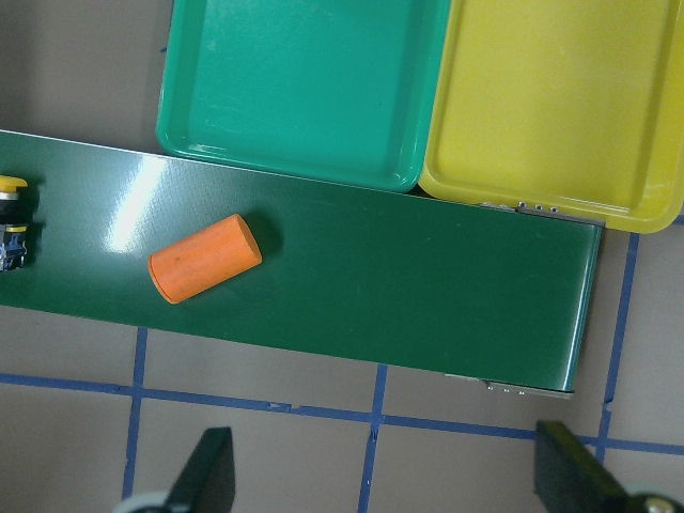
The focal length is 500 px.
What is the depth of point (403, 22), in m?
0.481
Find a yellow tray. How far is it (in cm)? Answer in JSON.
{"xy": [559, 111], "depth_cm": 49.1}
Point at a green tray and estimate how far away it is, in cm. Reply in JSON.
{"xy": [314, 90], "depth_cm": 48.4}
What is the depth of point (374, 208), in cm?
42.8
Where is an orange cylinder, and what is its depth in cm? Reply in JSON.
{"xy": [219, 251], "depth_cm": 40.4}
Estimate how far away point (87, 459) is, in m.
0.508
